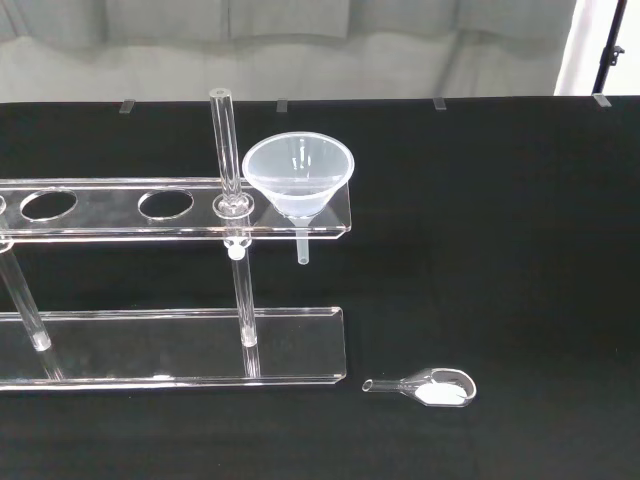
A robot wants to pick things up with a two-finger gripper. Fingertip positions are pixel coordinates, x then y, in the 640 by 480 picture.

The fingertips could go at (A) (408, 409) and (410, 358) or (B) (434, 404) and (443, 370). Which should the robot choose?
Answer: B

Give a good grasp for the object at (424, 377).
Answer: [[399, 379], [481, 384]]

